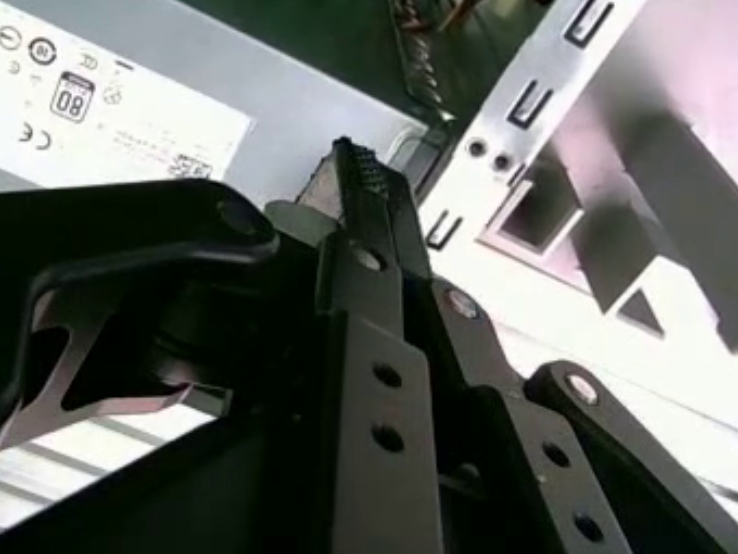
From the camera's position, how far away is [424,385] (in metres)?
0.099

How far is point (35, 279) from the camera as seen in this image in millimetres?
87

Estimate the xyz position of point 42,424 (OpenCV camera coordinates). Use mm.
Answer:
(-38, 17, 98)

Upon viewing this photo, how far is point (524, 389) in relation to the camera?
0.411 ft

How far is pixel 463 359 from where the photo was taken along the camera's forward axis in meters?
0.115

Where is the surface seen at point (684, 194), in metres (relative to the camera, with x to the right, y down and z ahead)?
(0.122, -0.032, 0.345)

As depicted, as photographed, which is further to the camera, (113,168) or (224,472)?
(113,168)

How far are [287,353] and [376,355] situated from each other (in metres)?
0.016

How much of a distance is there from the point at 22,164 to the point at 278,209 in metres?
0.109

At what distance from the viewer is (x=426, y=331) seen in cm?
12.4

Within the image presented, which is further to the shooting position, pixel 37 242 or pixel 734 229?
pixel 734 229

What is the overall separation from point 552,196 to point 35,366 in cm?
30.3

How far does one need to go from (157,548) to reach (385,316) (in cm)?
4.8

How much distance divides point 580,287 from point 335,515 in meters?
0.376

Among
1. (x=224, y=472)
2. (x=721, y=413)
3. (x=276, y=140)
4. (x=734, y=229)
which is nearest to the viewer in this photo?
(x=224, y=472)

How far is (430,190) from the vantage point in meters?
0.210

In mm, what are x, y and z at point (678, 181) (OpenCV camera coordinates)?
(123, -38, 354)

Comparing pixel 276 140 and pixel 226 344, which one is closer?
pixel 226 344

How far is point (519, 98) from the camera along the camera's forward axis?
0.645 feet

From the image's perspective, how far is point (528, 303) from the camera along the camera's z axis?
17.25 inches

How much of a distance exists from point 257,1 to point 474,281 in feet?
0.763

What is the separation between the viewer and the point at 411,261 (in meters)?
0.136

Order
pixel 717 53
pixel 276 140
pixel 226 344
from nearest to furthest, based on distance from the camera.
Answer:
pixel 226 344
pixel 276 140
pixel 717 53
